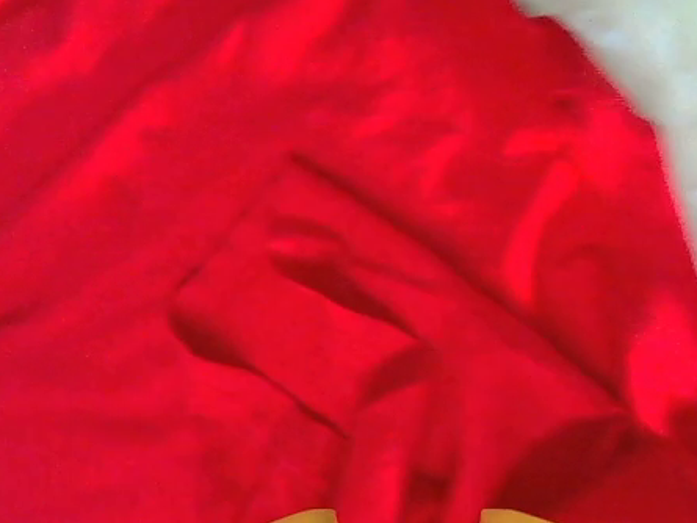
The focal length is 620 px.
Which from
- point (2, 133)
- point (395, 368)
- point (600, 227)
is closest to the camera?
point (600, 227)

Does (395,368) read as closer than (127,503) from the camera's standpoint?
Yes

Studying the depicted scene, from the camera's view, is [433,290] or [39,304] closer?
[433,290]

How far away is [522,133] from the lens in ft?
0.649

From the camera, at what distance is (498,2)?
196 millimetres

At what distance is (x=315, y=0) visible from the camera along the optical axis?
21.4 centimetres

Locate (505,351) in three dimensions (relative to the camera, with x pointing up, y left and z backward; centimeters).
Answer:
(-3.0, -5.2, -19.9)

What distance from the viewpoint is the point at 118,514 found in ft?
0.879

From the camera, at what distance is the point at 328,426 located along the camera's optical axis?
9.04 inches

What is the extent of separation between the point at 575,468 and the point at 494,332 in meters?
0.053

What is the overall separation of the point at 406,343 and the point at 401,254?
0.031 meters

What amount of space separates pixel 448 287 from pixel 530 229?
0.033 metres

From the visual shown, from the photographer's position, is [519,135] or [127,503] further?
[127,503]

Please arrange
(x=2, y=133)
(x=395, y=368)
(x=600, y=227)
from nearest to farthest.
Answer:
(x=600, y=227)
(x=395, y=368)
(x=2, y=133)

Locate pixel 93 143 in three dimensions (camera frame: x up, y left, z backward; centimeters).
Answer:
(4.5, 9.7, -24.8)

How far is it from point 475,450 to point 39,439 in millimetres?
192

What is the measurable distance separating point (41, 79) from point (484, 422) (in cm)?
21.0

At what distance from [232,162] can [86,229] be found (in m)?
0.070

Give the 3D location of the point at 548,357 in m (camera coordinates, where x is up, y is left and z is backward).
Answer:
(-0.032, -0.066, -0.196)

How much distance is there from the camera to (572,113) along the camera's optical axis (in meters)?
0.192

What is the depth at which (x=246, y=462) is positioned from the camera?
0.244m

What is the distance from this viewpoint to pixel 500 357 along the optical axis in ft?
0.655

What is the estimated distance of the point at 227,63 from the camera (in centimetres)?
22.7
